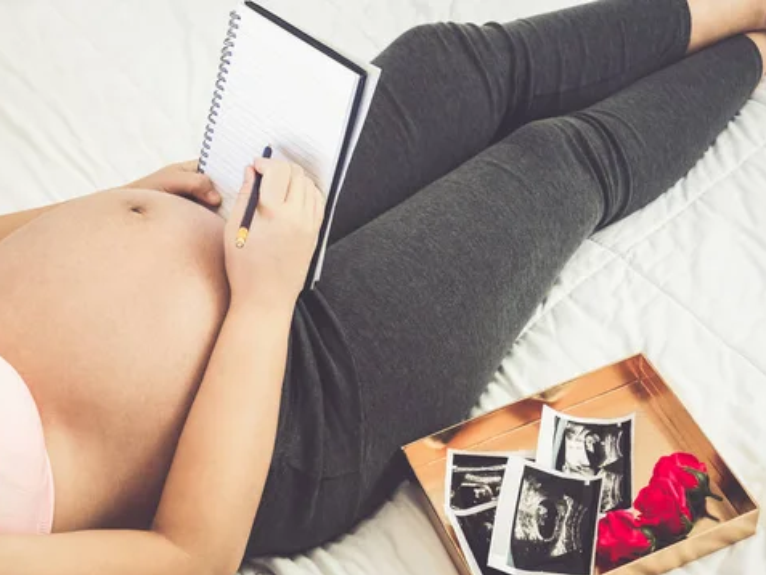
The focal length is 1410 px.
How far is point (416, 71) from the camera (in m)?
1.63
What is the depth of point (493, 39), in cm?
168.0
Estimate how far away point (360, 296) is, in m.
1.43
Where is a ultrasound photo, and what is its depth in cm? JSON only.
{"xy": [545, 524], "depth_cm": 138.9}
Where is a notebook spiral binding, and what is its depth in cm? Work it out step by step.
Location: (219, 85)
Edges: (199, 171), (236, 12)
Span in pixels = sqrt((236 - 199)**2 + (171 - 12)**2) = 163 px
Real span ~ 16.1 cm
Depth = focal length * real span / span in pixels = 1410 * 16.1 / 163 = 139.3 cm
